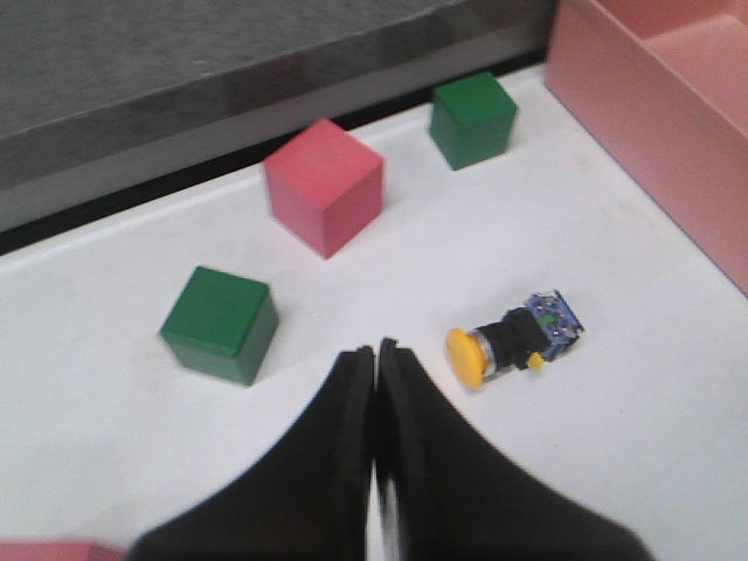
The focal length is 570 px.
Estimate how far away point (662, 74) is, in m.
0.37
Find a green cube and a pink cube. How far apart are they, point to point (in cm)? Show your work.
Green cube: at (222, 321), depth: about 32.5 cm
Pink cube: at (323, 175), depth: about 36.7 cm
Gap across the image: about 10.3 cm
Depth gap = 36.7 - 32.5 = 4.2 cm
Total distance = sqrt(gap across the image^2 + depth gap^2) = sqrt(10.3^2 + 4.2^2) = 11.1 cm
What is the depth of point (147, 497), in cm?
32.2
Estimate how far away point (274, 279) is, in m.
0.40
